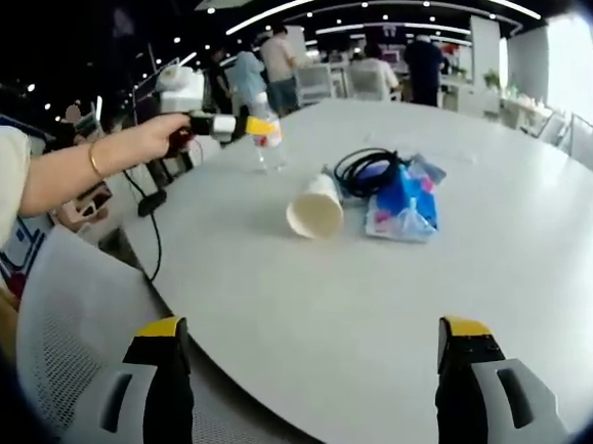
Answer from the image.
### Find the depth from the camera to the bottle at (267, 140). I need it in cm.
42.0 cm.

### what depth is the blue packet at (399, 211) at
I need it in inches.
9.9 in.

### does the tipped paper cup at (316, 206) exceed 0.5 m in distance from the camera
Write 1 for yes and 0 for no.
0

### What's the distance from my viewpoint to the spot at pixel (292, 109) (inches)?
108.0 in.

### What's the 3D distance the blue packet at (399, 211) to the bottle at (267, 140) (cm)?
29.6 cm.

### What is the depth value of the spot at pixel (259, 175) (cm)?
47.5 cm.

